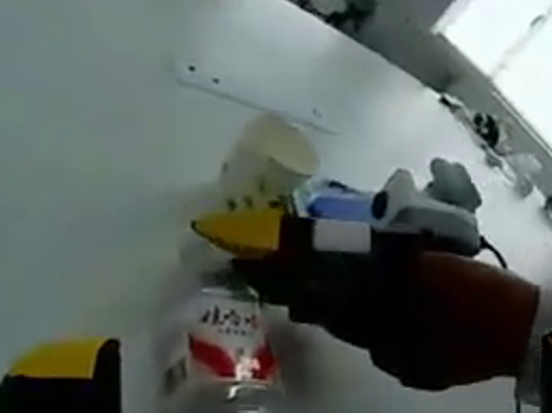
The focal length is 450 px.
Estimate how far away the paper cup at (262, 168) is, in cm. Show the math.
Physical size ≈ 5.4 cm
Edges: (237, 143), (289, 195)
Apparent size = sqrt((289 - 237)^2 + (195 - 143)^2) = 74 px
Depth = focal length * physical size / apparent size = 450 * 5.4 / 74 = 32.8 cm
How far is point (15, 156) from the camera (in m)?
0.24
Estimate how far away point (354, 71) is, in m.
1.09
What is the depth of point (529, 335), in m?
0.23
